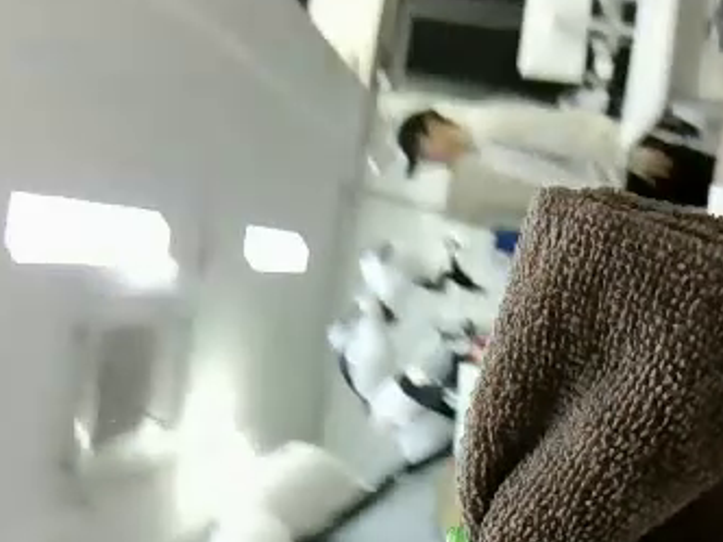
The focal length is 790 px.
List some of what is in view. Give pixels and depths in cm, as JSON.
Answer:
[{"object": "cloth", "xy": [706, 384], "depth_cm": 10.3}]

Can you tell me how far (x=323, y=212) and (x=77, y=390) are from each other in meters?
2.67

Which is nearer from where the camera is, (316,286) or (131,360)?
(131,360)

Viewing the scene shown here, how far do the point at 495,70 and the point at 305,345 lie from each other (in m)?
2.55

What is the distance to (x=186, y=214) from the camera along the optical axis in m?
3.43

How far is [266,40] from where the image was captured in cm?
399.7

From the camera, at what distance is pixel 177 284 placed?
340.2cm

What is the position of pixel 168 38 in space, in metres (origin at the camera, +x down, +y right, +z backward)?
(-0.955, -0.774, -3.082)

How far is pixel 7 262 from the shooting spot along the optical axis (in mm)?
2300

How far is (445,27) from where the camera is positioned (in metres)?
5.88

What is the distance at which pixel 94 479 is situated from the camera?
2.86 m

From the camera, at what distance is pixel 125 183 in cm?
291.9

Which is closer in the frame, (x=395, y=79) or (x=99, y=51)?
(x=99, y=51)

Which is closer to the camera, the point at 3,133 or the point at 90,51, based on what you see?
the point at 3,133

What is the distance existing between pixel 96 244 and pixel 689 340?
285.2cm

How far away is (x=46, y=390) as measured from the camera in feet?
8.37

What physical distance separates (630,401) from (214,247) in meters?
3.67

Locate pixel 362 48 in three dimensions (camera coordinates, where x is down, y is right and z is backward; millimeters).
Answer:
(-1586, 11, -5529)
